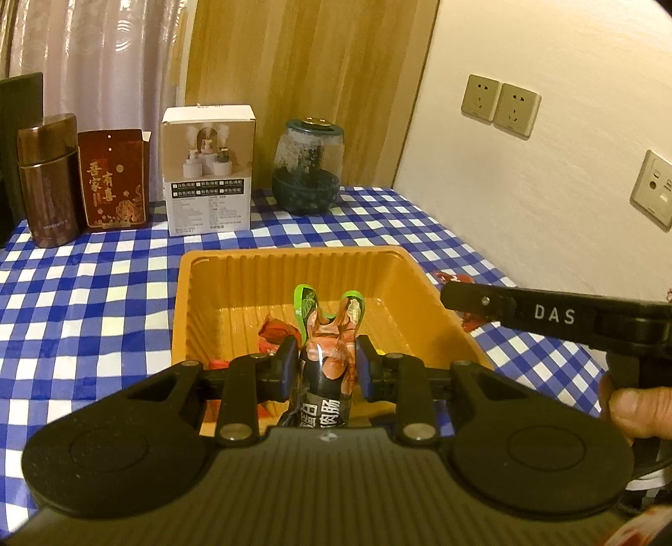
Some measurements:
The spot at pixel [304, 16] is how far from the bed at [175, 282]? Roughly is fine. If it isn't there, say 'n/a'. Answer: n/a
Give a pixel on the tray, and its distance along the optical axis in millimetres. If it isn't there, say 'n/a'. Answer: [290, 269], 358 millimetres
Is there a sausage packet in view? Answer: Yes
